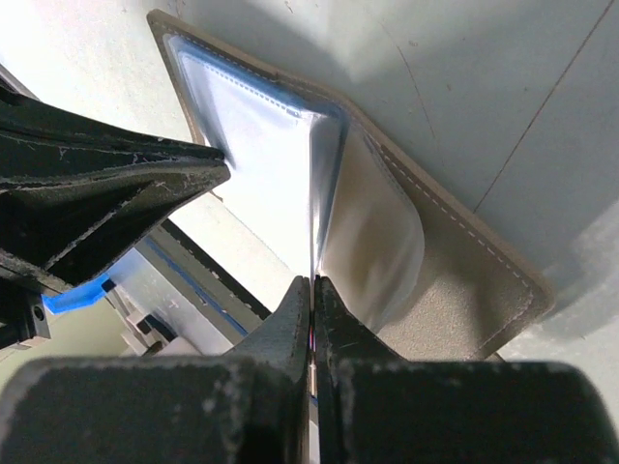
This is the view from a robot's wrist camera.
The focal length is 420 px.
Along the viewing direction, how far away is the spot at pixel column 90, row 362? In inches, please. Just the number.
1.4

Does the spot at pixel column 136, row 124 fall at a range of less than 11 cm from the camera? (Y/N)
N

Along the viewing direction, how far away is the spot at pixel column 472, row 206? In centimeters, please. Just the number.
11.8

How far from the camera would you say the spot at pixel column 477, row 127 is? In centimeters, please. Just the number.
10.2

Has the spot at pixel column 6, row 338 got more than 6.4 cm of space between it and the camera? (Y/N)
Y

